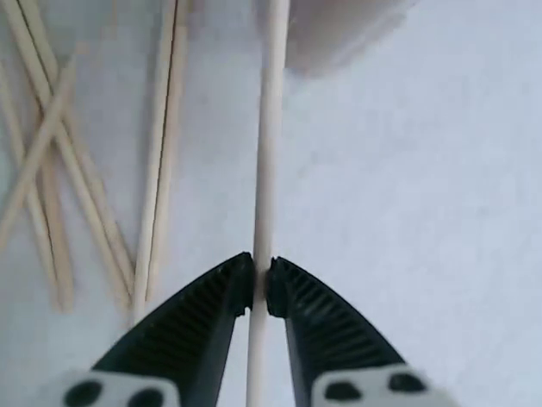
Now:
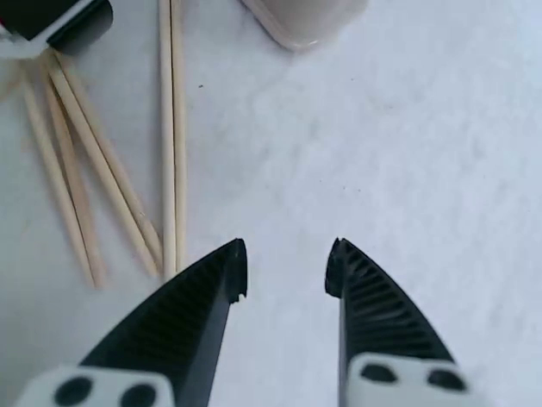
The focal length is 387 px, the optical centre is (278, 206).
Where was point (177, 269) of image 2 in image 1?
[149, 296]
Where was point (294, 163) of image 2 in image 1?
[286, 193]
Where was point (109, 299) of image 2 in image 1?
[75, 321]
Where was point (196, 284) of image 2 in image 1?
on the gripper
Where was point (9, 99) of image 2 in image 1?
out of view
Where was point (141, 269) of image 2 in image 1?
[111, 293]
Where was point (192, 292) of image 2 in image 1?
on the gripper
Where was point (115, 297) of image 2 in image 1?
[82, 319]
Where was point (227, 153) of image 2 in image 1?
[216, 177]
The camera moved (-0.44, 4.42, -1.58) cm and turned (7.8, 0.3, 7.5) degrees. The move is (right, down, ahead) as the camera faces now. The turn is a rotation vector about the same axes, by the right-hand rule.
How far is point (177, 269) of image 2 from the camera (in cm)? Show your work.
Same point in image 1: (149, 296)
Lens distortion: small
Corrected for the turn = (149, 296) rotated by (-7.8, -0.3, -7.5) degrees = (158, 371)
Disparity in y = 371 - 269 = 102 px
Pixels from centre = 371 - 206 = 165 px
Depth = (focal length · move down - pixels from centre · move ahead) / disparity = (387 · 4.42 - 165 · (-1.58)) / 102 = (1710.54 - (-260.7)) / 102 = 1971.24 / 102 = 19.3 cm
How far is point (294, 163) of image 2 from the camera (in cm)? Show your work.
Same point in image 1: (286, 193)
Lens distortion: small
Corrected for the turn = (286, 193) rotated by (-7.8, -0.3, -7.5) degrees = (286, 245)
Disparity in y = 245 - 163 = 82 px
Pixels from centre = 245 - 206 = 39 px
Depth = (focal length · move down - pixels from centre · move ahead) / disparity = (387 · 4.42 - 39 · (-1.58)) / 82 = (1710.54 - (-61.62)) / 82 = 1772.16 / 82 = 21.6 cm
